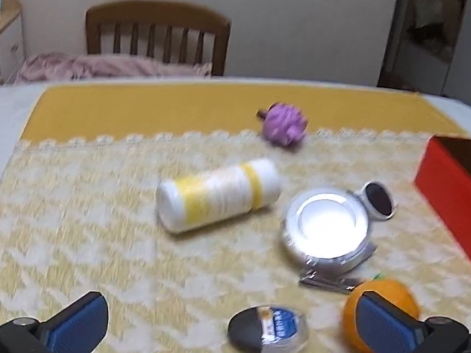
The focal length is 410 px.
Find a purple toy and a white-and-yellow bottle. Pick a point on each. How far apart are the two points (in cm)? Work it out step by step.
Purple toy: pixel (283, 124), depth ≈ 47.0 cm
White-and-yellow bottle: pixel (217, 195), depth ≈ 34.2 cm
Offset across the image ≈ 11.1 cm
Depth offset = 47.0 − 34.2 = 12.8 cm
Total distance = √(offset across the image² + depth offset²) = √(11.1² + 12.8²) = 16.9 cm
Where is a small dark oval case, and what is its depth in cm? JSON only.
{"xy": [269, 329], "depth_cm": 26.1}
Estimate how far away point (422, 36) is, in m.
2.841
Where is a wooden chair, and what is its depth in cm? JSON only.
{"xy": [159, 12], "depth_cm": 109.3}
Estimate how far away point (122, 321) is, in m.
0.273
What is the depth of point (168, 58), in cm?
118.1
